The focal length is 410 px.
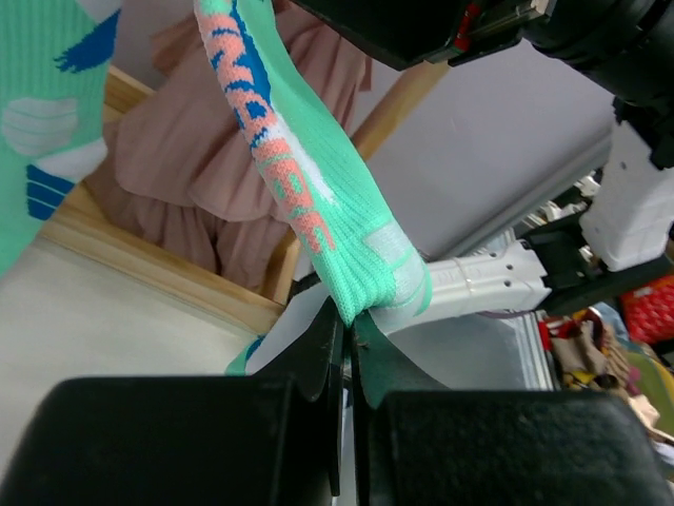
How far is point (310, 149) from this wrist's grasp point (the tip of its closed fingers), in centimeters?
5.7

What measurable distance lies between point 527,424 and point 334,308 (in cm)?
9.7

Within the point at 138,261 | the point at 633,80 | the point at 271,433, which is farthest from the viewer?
the point at 138,261

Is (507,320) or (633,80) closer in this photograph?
(633,80)

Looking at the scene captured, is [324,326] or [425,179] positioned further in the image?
[425,179]

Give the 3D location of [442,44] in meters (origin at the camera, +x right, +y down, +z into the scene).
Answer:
(0.047, -0.097, 0.190)

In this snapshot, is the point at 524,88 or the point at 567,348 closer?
the point at 524,88

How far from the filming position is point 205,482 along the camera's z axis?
30 millimetres

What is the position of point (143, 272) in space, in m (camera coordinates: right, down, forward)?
(-0.206, 0.019, 0.425)

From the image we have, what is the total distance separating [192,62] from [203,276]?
20.6cm

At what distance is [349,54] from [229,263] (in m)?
0.257

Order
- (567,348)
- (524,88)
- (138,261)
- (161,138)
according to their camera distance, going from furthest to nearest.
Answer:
(567,348), (524,88), (138,261), (161,138)

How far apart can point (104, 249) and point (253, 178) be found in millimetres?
175

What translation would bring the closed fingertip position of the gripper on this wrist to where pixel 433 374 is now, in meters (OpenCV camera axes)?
(0.137, 0.164, 0.474)

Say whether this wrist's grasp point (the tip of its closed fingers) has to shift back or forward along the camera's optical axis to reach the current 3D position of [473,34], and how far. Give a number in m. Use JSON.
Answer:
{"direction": "forward", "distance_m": 0.033}

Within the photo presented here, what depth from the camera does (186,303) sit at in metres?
0.454

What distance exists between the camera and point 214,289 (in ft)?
1.424

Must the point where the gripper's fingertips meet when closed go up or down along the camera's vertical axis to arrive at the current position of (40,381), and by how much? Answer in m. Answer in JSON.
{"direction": "down", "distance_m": 0.088}

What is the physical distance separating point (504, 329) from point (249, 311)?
1.861 ft

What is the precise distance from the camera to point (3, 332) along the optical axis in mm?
345

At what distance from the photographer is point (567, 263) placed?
433mm

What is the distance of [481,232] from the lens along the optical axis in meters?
0.726

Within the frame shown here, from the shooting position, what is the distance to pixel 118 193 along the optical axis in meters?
0.432

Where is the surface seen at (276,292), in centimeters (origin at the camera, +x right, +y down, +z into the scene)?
(-7.6, 4.4, 47.2)

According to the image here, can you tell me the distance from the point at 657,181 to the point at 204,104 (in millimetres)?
351

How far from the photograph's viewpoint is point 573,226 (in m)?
0.444

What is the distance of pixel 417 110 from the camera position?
0.586 metres
